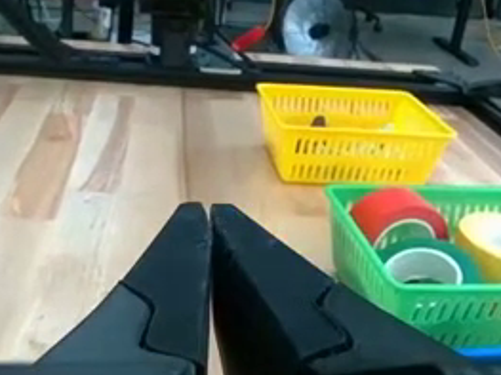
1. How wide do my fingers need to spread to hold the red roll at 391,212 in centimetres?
~3.0 cm
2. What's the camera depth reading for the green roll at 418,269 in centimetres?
~36.9 cm
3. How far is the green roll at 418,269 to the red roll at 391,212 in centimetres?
~3.7 cm
